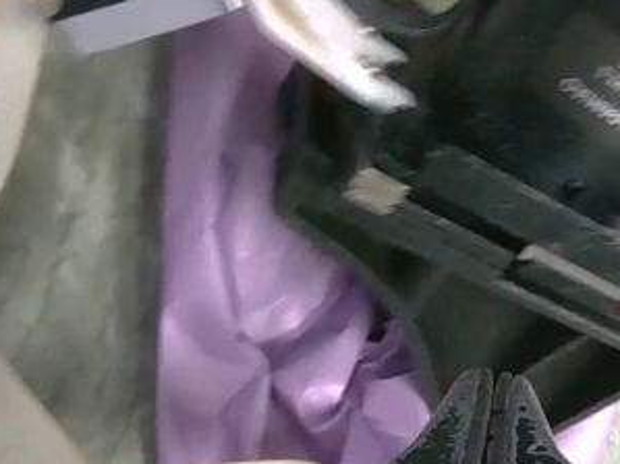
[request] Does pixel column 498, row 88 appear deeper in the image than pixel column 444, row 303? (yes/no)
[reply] No
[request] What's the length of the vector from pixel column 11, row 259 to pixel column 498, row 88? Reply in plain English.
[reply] Roughly 11.3cm in a straight line.
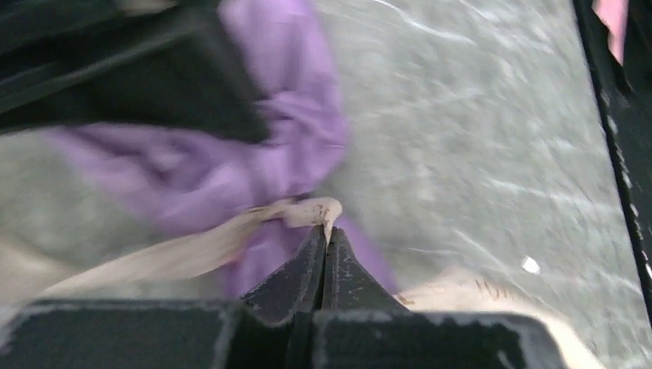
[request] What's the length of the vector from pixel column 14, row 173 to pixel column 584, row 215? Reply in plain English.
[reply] Roughly 34.6cm in a straight line.
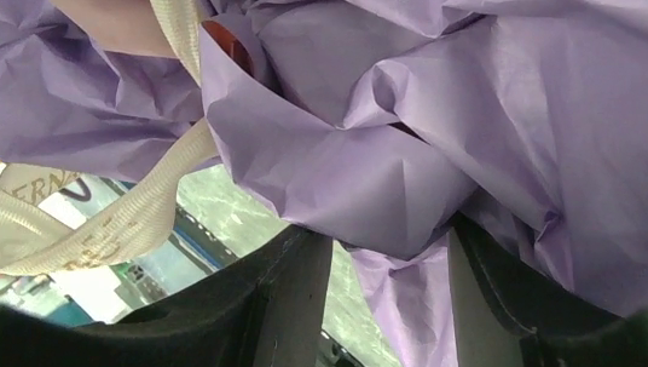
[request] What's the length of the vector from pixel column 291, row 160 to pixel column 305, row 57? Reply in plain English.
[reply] Roughly 2.5cm in a straight line.
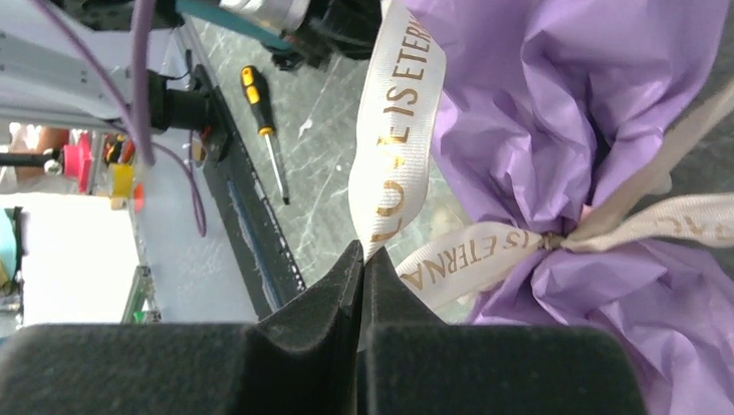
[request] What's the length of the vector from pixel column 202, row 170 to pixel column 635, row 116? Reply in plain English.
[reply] Roughly 69.7cm in a straight line.
